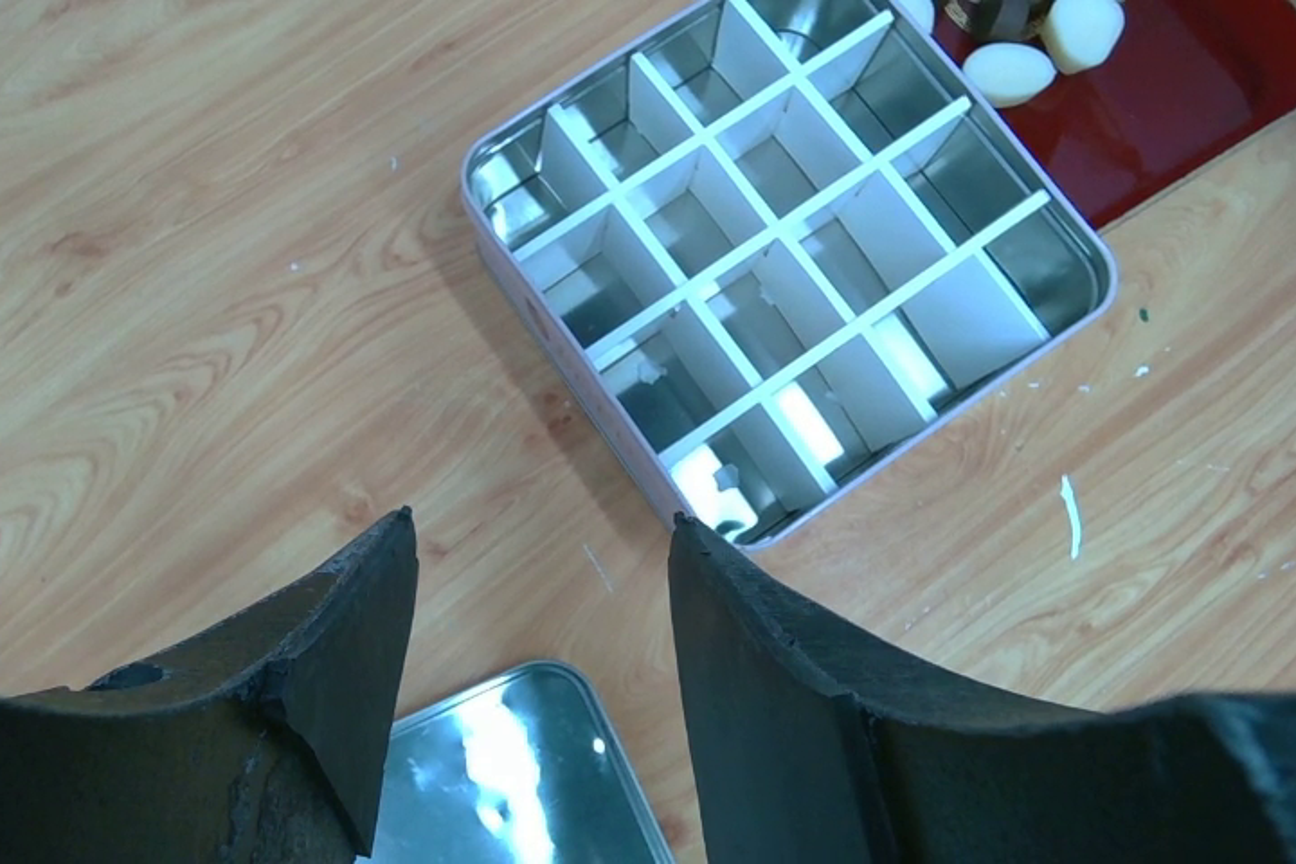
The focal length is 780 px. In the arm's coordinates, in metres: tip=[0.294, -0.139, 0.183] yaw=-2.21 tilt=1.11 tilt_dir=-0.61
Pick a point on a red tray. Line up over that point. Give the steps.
Red tray: at (1131, 121)
Going straight down, the gripper lands at: (561, 574)
Gap right in the image ≈ 0.252 m
Gap up in the image ≈ 0.201 m
Image right, in the arm's axes = (cos(yaw), sin(yaw)) = (cos(-2.21), sin(-2.21)) = (-0.597, -0.803)
Image up, in the arm's axes = (-sin(yaw), cos(yaw)) = (0.803, -0.597)
Move = gap right × image right + gap up × image up = 0.252 × (-0.597, -0.803) + 0.201 × (0.803, -0.597) = (0.011, -0.322) m
Goal = tip + move = (0.294, -0.139) + (0.011, -0.322) = (0.305, -0.461) m
Length of the move = √(0.011² + (-0.322)²) = 0.322 m
Lined up to begin with (within 0.02 m)? 0.322 ≥ 0.02, so no
